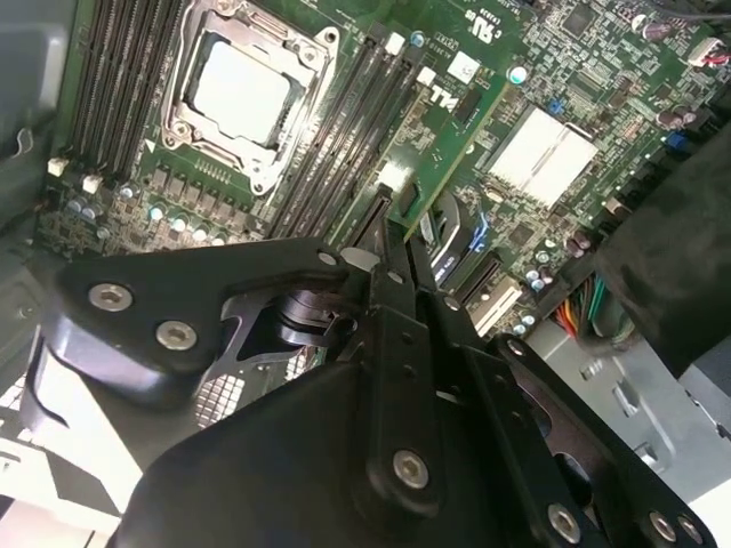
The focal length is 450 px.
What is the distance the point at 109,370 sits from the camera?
69 mm

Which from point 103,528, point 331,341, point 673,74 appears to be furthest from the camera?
point 673,74

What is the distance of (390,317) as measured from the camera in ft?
0.336

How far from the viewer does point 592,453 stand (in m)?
0.097

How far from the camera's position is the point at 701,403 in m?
0.183

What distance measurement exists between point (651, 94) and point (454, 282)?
5.96 inches

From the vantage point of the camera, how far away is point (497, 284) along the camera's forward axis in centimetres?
29.9

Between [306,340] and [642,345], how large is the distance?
0.200 metres

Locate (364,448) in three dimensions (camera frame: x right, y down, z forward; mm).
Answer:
(0, 27, 67)

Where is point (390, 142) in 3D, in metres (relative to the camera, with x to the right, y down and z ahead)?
(0.015, -0.072, 0.255)

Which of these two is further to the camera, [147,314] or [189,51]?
[189,51]

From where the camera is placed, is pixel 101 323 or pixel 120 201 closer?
pixel 101 323

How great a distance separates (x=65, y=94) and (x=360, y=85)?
16.5 cm

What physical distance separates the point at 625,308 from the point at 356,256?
15.7 cm

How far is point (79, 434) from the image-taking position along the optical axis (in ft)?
0.245

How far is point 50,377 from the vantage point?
74mm

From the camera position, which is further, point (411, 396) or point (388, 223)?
point (388, 223)

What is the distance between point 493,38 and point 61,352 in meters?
0.232

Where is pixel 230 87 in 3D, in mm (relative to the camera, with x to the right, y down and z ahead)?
(-70, -96, 237)

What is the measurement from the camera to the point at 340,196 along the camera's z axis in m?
0.273

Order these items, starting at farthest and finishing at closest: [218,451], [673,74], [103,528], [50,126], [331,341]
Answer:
[50,126]
[673,74]
[103,528]
[331,341]
[218,451]

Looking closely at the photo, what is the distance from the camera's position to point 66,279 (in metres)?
0.073
